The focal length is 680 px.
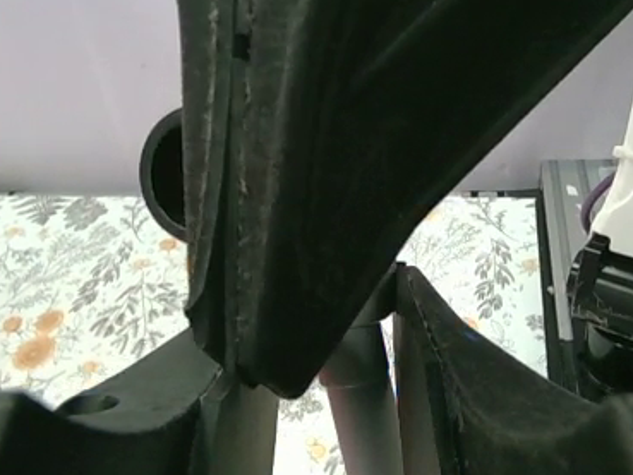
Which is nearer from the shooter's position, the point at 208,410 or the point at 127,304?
the point at 208,410

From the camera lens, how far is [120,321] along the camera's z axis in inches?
26.38

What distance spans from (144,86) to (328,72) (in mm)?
758

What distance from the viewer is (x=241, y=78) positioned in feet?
0.226

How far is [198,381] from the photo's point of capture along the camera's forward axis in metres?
0.083

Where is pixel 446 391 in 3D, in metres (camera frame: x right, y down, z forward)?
(0.015, 0.018, 0.079)

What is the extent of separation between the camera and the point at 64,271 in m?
0.742

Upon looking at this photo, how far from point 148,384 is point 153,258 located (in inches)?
26.47

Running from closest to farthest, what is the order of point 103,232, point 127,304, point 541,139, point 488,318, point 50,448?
point 50,448, point 488,318, point 127,304, point 541,139, point 103,232

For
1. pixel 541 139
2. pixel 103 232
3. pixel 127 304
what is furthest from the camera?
pixel 103 232

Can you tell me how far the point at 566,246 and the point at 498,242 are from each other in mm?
66

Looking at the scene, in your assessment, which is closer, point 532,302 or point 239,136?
point 239,136

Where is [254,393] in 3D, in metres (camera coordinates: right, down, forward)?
(-0.007, 0.018, 0.079)

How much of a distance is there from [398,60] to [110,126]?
0.807m

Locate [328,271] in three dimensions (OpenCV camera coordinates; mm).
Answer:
(1, 4, 77)

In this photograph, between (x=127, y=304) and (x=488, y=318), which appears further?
(x=127, y=304)

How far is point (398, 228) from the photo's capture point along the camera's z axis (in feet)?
0.281

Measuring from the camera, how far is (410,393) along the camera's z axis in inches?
3.12

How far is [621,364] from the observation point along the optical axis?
1.607ft

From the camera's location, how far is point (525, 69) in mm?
89

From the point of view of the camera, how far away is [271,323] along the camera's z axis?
0.255 ft

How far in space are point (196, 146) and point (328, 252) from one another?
0.062 ft
